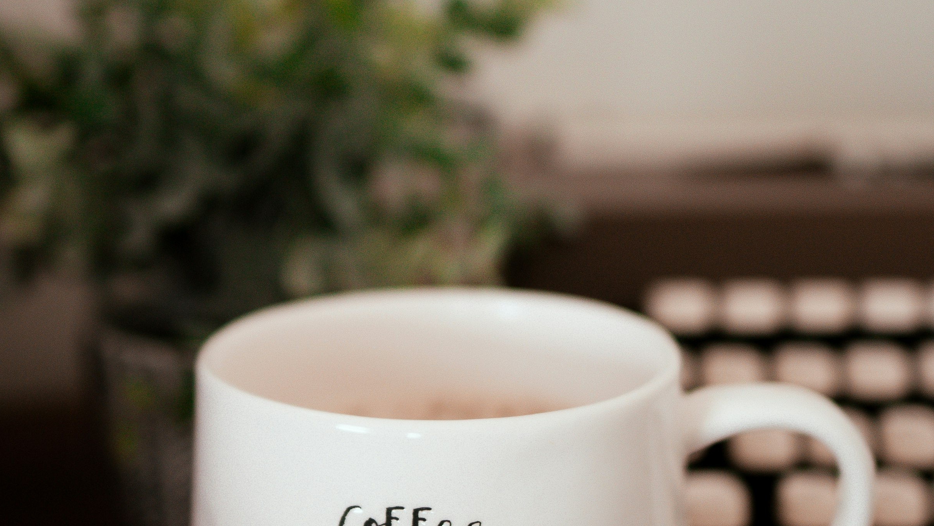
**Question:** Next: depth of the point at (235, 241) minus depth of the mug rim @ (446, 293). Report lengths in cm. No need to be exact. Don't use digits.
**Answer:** eight centimetres

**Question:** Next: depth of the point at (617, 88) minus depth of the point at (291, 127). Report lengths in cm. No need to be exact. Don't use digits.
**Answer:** thirty centimetres

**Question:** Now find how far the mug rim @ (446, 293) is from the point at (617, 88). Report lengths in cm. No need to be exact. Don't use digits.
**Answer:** thirty-seven centimetres

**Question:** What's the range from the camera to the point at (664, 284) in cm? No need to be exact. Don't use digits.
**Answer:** forty-six centimetres

